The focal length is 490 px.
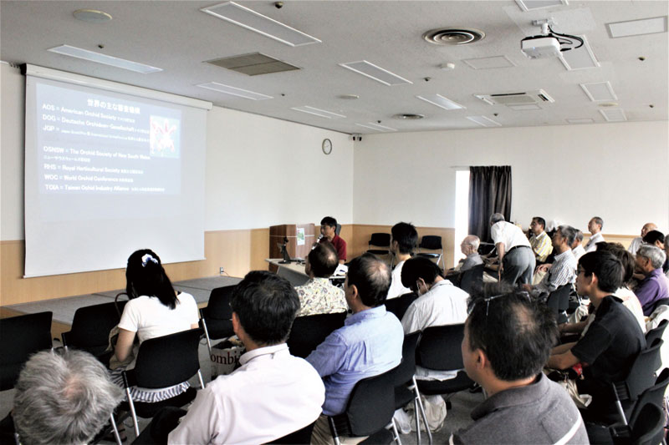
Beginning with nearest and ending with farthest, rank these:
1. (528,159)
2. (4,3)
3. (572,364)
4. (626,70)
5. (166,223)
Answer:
(572,364) → (4,3) → (626,70) → (166,223) → (528,159)

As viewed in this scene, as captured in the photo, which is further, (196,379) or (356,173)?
(356,173)

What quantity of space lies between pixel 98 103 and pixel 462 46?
15.4ft

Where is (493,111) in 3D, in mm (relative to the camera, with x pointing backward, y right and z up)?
(-8461, 2740, 1913)

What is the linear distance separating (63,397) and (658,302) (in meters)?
4.01

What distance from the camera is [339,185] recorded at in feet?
38.4

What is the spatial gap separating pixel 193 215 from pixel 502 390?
7.20 m

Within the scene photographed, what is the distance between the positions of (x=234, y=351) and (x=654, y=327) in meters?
2.59

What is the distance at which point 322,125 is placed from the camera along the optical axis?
10578 mm

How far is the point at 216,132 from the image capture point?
8.38 m

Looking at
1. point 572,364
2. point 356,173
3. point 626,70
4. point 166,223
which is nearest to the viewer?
point 572,364

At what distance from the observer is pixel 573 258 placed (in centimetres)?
541

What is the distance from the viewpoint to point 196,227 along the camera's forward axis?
26.3 ft

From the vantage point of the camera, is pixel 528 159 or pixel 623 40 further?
pixel 528 159

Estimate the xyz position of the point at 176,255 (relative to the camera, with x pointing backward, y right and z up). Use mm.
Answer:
(-7723, -2488, -512)

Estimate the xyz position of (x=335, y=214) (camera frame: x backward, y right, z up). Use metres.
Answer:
(-11.59, 0.03, 0.20)

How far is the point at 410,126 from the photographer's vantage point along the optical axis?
1048 cm

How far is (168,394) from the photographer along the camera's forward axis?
9.30 ft

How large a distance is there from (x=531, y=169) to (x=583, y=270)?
792 cm

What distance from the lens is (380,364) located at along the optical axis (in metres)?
2.47

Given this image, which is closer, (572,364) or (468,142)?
(572,364)

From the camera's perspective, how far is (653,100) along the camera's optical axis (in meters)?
7.30

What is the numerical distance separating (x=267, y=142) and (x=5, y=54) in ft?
15.3
